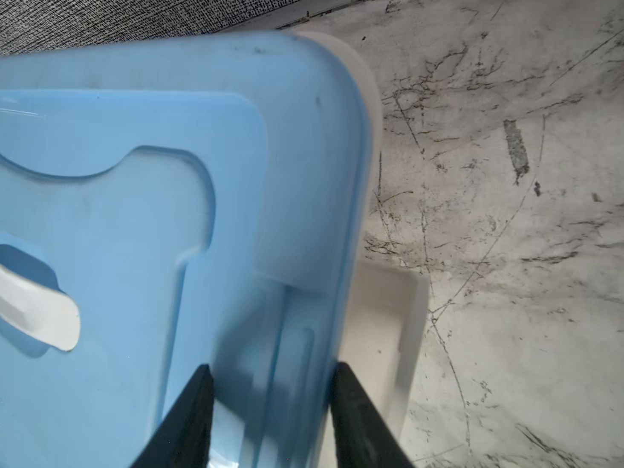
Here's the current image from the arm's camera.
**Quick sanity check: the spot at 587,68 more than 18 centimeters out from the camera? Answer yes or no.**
yes

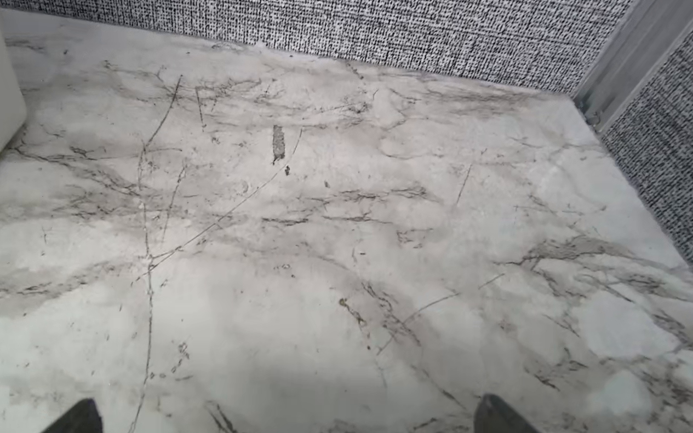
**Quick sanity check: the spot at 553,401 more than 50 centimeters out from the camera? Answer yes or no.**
no

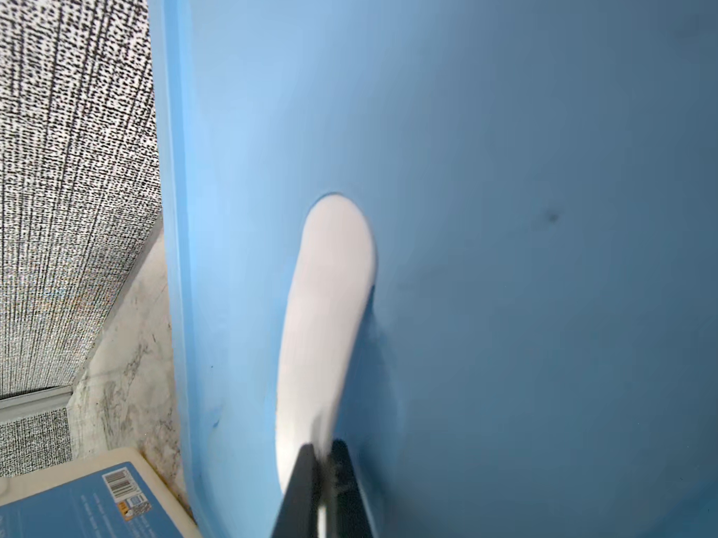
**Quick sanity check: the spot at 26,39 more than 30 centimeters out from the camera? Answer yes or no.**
no

